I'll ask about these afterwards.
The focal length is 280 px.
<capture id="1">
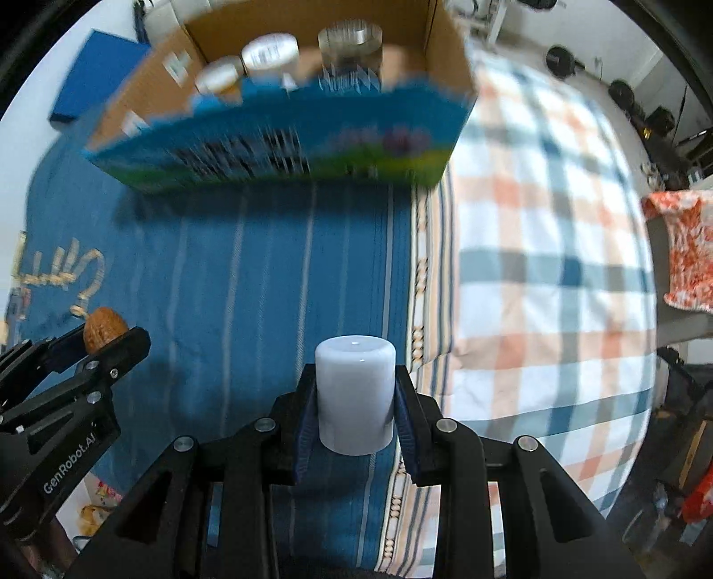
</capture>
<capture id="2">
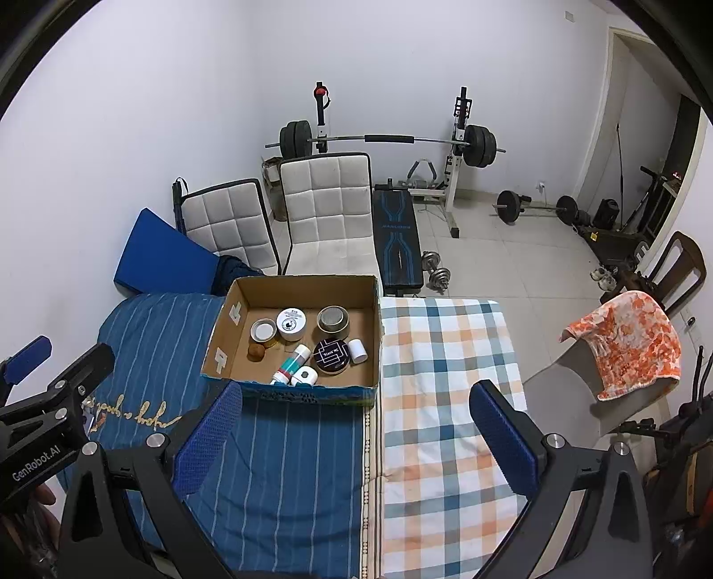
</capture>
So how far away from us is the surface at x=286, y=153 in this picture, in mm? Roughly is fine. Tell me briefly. It's 1621 millimeters away.
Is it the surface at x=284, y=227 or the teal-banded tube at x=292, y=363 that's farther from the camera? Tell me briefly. The surface at x=284, y=227.
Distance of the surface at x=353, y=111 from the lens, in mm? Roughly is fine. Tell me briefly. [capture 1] It's roughly 136 millimeters from the lens.
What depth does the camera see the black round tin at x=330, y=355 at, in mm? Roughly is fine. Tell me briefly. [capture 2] Roughly 559 millimeters from the viewpoint.
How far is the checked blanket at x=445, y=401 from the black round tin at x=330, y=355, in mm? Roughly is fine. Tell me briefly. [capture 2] About 256 millimeters apart.
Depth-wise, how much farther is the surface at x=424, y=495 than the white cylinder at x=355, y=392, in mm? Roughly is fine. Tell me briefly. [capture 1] The surface at x=424, y=495 is 99 millimeters farther back.
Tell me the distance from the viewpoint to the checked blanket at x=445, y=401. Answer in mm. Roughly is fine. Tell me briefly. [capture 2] The camera is 510 millimeters from the checked blanket at x=445, y=401.
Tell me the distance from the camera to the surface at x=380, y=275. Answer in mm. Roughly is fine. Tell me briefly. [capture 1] 219 millimeters, roughly.
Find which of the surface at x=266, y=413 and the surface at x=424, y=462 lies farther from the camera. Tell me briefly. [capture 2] The surface at x=266, y=413 is more distant.
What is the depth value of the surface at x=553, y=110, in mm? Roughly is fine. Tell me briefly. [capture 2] The camera is 1478 millimeters from the surface at x=553, y=110.
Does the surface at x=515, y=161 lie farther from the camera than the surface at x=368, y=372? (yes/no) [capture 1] yes
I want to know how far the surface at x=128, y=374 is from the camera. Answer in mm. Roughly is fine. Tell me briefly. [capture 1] 216 millimeters from the camera.
